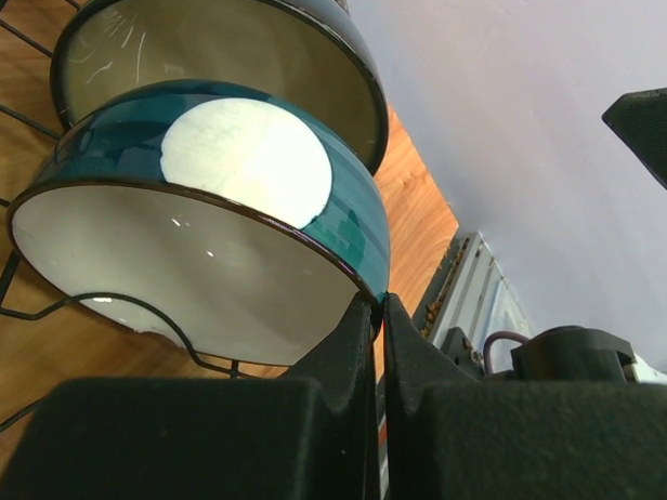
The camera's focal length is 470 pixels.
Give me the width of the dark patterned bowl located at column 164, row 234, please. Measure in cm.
approximately 9.0cm

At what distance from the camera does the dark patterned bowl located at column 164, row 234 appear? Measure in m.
approximately 0.178m

